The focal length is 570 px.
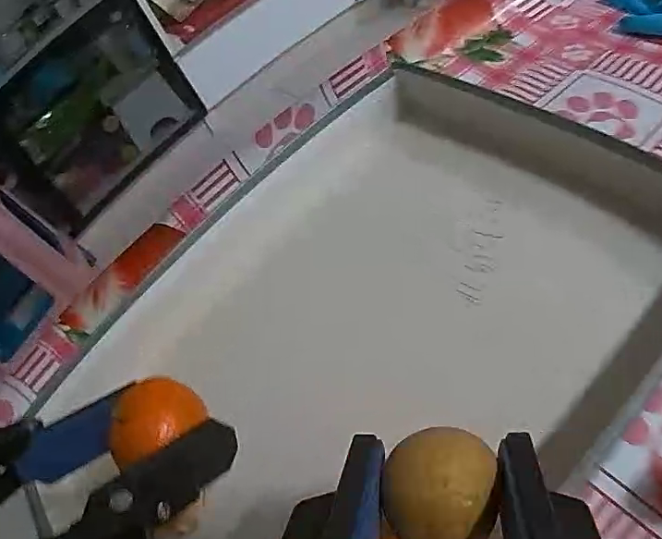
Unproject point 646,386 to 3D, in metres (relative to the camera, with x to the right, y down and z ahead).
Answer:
(0.096, 0.035, 0.151)

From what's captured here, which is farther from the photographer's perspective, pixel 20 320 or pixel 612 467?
pixel 20 320

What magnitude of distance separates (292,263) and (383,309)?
0.206 feet

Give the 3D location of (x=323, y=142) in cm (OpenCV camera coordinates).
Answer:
(-0.5, -6.8, 30.3)

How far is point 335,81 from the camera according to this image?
31.7 centimetres

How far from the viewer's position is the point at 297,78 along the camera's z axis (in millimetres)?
1552

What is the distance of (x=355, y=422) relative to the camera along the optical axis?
0.717 ft

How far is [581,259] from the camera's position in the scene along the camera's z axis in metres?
0.22

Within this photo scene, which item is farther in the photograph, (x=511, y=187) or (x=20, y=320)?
(x=20, y=320)

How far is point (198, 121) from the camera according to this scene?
1.52 metres

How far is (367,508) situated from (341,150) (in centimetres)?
24.3

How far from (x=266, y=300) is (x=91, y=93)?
131.3cm

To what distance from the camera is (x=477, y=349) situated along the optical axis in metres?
0.21

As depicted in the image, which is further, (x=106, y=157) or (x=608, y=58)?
(x=106, y=157)

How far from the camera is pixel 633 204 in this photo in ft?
0.71

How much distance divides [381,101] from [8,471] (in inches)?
10.16

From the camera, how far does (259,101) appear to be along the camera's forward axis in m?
1.55
